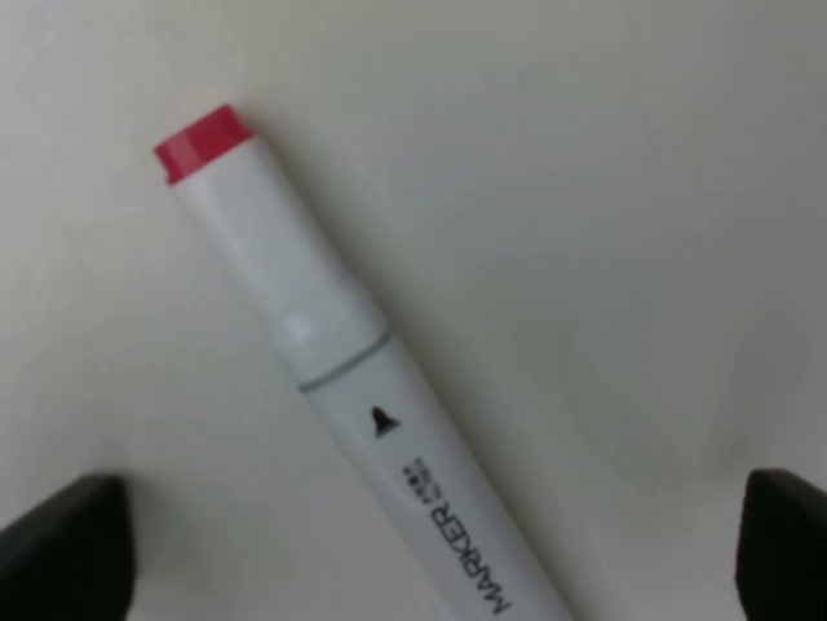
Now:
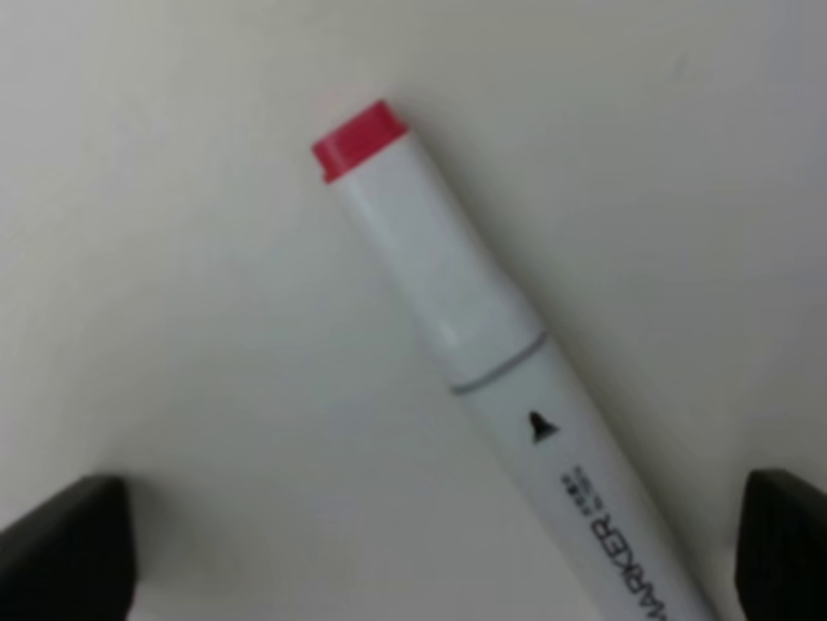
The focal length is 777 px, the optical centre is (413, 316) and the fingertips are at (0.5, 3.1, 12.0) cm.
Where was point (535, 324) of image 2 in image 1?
[379, 321]
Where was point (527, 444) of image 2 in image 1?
[370, 438]
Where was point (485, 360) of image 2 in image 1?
[329, 358]
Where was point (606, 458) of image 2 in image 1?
[448, 451]
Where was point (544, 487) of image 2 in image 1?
[386, 478]
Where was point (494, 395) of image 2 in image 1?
[338, 391]
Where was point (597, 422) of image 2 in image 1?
[439, 416]
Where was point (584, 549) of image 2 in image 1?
[425, 537]
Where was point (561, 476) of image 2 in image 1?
[402, 468]
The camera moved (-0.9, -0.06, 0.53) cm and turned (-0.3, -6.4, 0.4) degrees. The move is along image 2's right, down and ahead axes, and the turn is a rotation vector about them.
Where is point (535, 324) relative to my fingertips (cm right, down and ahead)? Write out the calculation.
Same point in image 1: (379, 321)
Lens distortion: small
With the camera's turn undone = (379, 321) rotated by (0.3, 6.4, -0.4) degrees = (466, 317)
Parallax in x = 466 - 535 = -69 px
Pixels from centre = 466 - 413 = 53 px
Depth = (focal length * move right - pixels from centre * move ahead) / parallax = (777 * (-0.9) - 53 * 0.53) / (-69) = (-699.3 - 28.09) / (-69) = -727.39 / (-69) = 10.5 cm
Right of the camera = (x - centre x) * depth / focal length = (535 - 413) * 10.5 / 777 = 1.6 cm
Down from the camera = (y - centre y) * depth / focal length = (324 - 316) * 10.5 / 777 = 0.1 cm
From the fingertips = (right, down, depth) - fingertips = (1.6, 0.1, 10.5) - (0.5, 3.1, 12.0) = (1.1, -3.0, -1.5) cm
Is that point where the fingertips would close? no
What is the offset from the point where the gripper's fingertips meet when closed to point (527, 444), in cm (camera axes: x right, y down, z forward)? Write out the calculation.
Same point in image 1: (370, 438)
Lens distortion: small
With the camera's turn undone = (370, 438) rotated by (0.3, 6.4, -0.4) degrees = (458, 434)
Parallax in x = 458 - 527 = -69 px
Pixels from centre = 458 - 413 = 45 px
Depth = (focal length * move right - pixels from centre * move ahead) / parallax = (777 * (-0.9) - 45 * 0.53) / (-69) = (-699.3 - 23.85) / (-69) = -723.15 / (-69) = 10.5 cm
Right of the camera = (x - centre x) * depth / focal length = (527 - 413) * 10.5 / 777 = 1.5 cm
Down from the camera = (y - centre y) * depth / focal length = (444 - 316) * 10.5 / 777 = 1.7 cm
From the fingertips = (right, down, depth) - fingertips = (1.5, 1.7, 10.5) - (0.5, 3.1, 12.0) = (1.0, -1.4, -1.5) cm
Is that point where the fingertips would close? no
